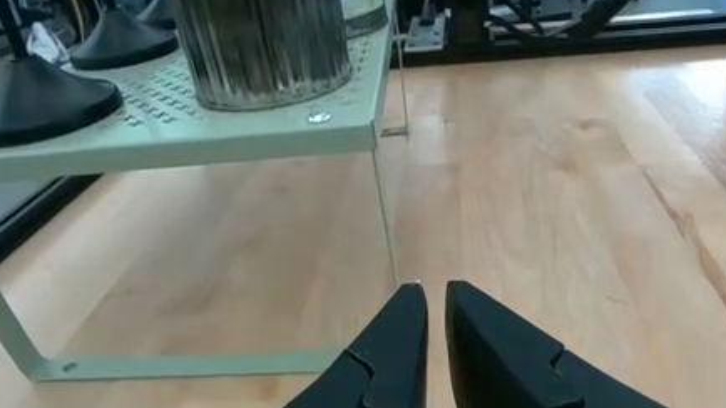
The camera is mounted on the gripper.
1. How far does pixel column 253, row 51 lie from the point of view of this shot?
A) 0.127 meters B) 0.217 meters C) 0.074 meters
B) 0.217 meters
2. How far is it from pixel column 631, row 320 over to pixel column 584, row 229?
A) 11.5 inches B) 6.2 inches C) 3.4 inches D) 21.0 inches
C) 3.4 inches
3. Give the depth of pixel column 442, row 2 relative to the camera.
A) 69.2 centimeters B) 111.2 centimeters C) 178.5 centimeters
A) 69.2 centimeters
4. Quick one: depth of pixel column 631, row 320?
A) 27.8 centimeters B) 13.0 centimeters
A) 27.8 centimeters
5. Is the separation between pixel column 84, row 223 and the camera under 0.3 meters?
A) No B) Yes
A) No
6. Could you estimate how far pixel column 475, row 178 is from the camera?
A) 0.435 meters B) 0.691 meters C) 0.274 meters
A) 0.435 meters
